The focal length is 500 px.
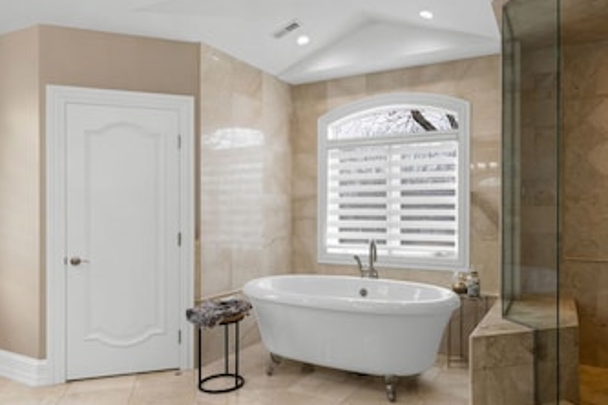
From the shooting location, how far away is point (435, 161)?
446 cm

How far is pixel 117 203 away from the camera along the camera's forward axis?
3754 millimetres

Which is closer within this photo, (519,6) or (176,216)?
(519,6)

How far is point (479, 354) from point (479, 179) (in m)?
1.85

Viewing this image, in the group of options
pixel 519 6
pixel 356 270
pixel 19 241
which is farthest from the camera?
pixel 356 270

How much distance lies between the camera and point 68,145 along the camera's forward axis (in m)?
3.63

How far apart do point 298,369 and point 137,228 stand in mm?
1653

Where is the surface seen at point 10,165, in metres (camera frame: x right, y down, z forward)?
(-2.21, -0.28, 3.76)

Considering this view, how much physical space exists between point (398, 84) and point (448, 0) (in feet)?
3.87

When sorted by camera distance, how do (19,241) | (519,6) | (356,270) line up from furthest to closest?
1. (356,270)
2. (19,241)
3. (519,6)

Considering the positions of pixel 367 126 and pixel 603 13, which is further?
pixel 367 126

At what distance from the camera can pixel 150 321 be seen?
12.5 ft

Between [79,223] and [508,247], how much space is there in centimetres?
303

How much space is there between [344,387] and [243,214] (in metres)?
1.72

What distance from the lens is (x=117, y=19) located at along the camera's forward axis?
3.53 meters

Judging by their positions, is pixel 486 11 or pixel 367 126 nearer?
pixel 486 11

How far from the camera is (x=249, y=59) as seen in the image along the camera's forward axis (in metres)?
4.44

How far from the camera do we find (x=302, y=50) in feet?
14.8

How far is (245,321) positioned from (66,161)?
197 centimetres

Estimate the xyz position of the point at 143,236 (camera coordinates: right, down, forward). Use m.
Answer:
(-1.23, 0.26, 3.81)

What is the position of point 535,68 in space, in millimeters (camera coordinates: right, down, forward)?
(1436, -828, 3130)

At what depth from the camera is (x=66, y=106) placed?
3634mm

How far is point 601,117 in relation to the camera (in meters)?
3.92
